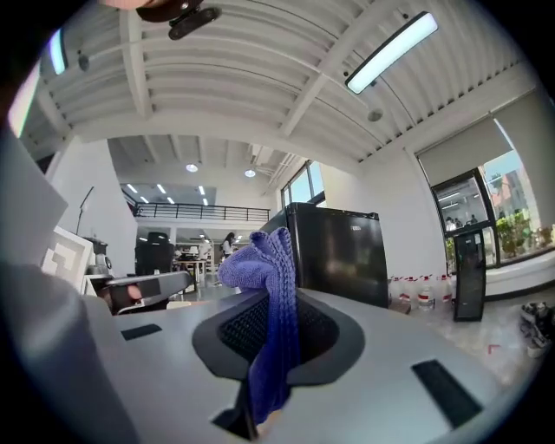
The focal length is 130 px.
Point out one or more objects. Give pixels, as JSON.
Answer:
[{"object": "cloth", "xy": [270, 321]}]

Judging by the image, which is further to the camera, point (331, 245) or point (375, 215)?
point (375, 215)

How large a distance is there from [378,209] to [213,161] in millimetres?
7880

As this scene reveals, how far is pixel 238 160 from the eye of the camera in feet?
21.719

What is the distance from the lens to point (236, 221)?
7.101 metres

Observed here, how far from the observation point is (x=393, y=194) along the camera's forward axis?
2.076 meters

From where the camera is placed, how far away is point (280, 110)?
1.487 meters

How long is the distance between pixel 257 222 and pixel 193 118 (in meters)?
6.579

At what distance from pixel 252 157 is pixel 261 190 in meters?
2.963

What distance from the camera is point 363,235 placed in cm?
39.7

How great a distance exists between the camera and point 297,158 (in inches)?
204.04

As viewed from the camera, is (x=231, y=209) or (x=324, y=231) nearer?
(x=324, y=231)

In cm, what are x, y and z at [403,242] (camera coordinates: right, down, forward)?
(225.1, 34.4, 190.7)

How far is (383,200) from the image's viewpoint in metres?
2.260

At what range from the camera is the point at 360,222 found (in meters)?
0.403

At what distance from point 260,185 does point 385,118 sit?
7.180m

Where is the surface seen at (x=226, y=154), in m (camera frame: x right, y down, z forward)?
(-2.871, -3.601, 6.112)

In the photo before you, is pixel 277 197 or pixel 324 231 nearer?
pixel 324 231
